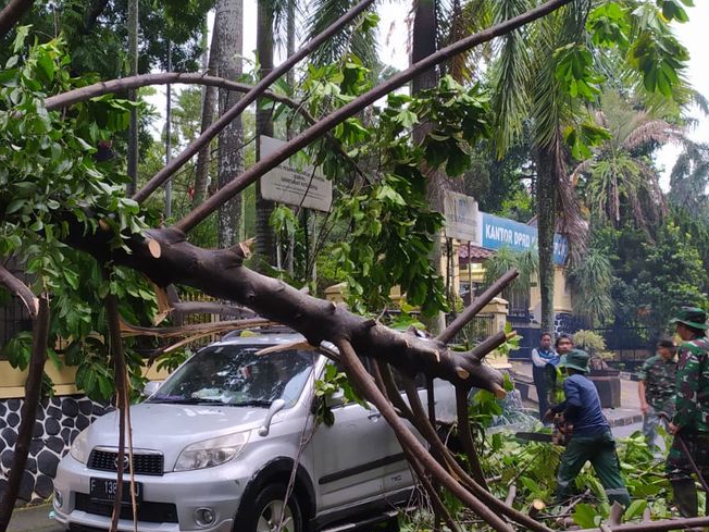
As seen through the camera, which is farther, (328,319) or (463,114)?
(463,114)

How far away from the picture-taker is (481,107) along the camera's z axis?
4.43 meters

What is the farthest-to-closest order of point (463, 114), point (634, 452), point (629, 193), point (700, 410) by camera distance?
point (629, 193) > point (634, 452) > point (700, 410) > point (463, 114)

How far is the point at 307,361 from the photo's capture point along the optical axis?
6973 millimetres

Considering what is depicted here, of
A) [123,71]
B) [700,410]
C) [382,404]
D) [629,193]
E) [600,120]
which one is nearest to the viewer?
[382,404]

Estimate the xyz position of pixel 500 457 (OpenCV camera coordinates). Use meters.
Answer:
(1.32, 1.75, 8.11)

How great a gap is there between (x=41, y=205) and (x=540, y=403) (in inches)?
567

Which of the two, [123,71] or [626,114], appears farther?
[626,114]

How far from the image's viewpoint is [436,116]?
448 centimetres

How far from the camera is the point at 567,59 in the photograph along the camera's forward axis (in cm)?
414

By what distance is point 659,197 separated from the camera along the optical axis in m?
33.7

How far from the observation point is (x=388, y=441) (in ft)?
23.7

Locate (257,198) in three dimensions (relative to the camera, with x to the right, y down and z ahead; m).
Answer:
(-1.02, -0.70, 8.99)

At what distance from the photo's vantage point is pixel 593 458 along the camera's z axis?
7439mm

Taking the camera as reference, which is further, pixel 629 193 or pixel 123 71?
pixel 629 193

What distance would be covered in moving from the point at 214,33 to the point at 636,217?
26366mm

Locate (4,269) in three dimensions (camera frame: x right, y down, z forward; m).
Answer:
(-1.00, 0.01, 2.40)

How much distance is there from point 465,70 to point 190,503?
372 inches

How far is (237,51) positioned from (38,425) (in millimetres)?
4781

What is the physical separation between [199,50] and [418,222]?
47.2 ft

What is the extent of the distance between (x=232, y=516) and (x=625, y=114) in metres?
29.1

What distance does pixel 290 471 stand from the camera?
20.1 ft

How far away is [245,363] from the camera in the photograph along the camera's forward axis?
711cm
